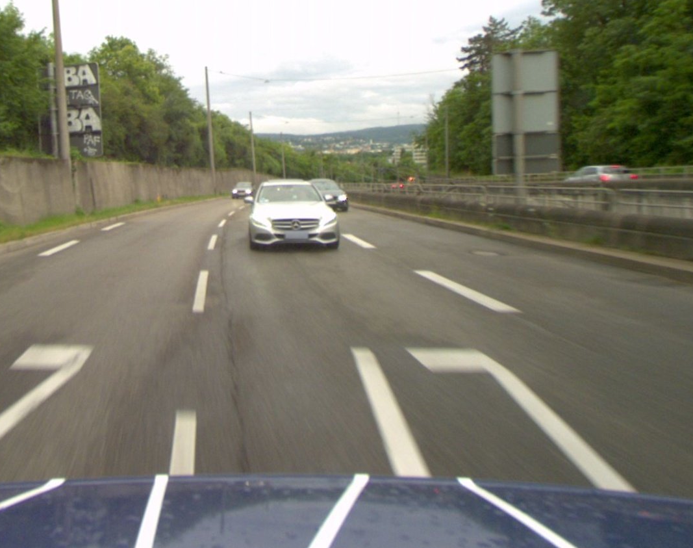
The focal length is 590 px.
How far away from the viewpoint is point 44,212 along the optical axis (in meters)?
16.6

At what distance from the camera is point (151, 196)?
30919mm

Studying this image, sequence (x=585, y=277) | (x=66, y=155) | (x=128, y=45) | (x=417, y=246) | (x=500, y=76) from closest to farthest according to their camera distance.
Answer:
(x=585, y=277) < (x=417, y=246) < (x=500, y=76) < (x=66, y=155) < (x=128, y=45)

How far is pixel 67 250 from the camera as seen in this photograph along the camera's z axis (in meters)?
12.4

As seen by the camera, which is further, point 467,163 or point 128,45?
point 467,163

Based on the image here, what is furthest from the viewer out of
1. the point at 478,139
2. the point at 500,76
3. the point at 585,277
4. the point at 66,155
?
the point at 478,139

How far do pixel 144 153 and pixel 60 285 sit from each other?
95.8 feet

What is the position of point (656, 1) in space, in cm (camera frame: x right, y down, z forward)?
(1941, -1832, 4496)

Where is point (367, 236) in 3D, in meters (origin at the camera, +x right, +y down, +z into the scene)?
(0.35, -1.04, 16.92)

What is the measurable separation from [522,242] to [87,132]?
15839mm

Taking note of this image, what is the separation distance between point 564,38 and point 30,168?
5357 cm

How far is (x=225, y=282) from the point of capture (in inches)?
368

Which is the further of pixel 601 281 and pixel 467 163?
pixel 467 163

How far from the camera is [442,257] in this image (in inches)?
512

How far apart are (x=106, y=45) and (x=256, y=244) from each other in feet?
127

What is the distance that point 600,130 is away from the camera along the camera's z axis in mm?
47086

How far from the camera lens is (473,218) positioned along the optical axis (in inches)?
699

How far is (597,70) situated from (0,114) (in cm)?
5313

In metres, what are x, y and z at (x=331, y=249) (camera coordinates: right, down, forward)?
(-0.49, -0.53, 13.67)

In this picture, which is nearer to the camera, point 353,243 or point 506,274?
point 506,274

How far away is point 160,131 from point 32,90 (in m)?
18.5

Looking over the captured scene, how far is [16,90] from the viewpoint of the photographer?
1647 centimetres

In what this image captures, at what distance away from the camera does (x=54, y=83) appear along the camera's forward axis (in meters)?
17.7
